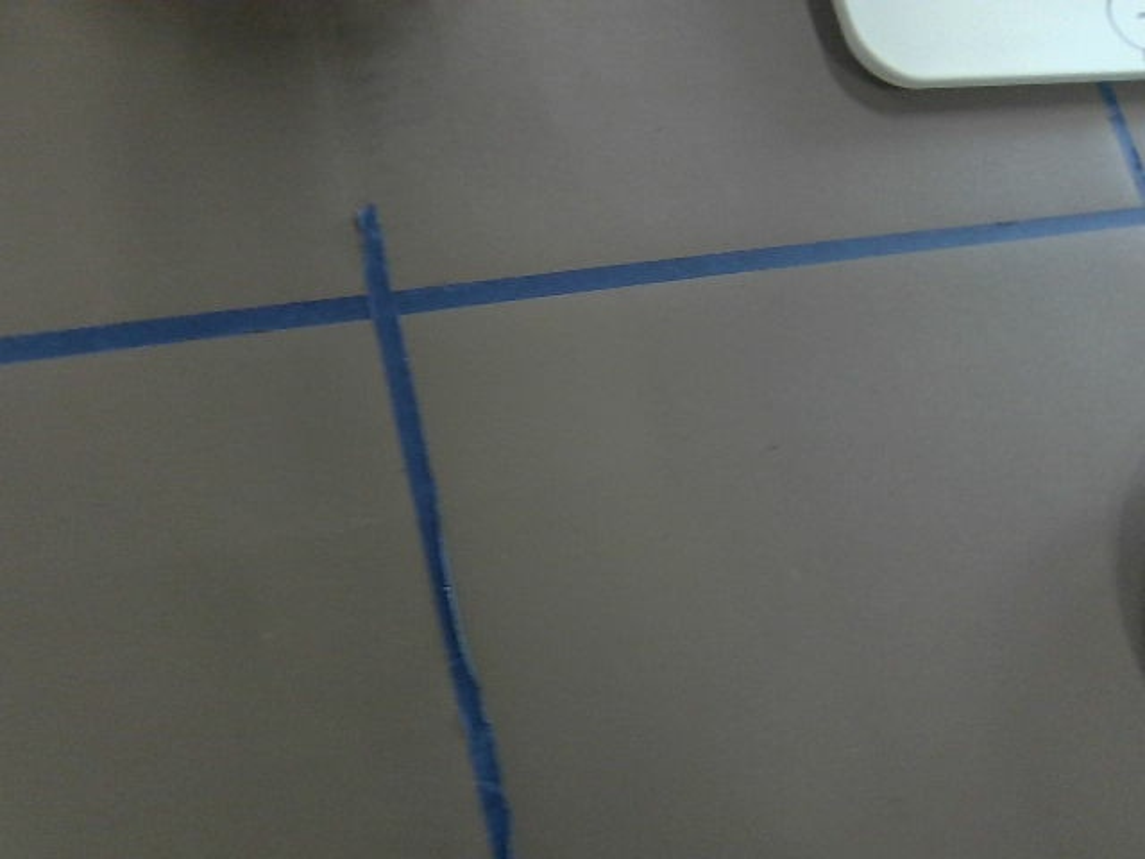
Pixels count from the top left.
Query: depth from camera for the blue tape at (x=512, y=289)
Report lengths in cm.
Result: 33.6 cm
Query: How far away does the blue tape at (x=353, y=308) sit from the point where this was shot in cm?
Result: 31.9 cm
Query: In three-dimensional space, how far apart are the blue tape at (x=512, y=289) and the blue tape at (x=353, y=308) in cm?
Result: 6.3 cm
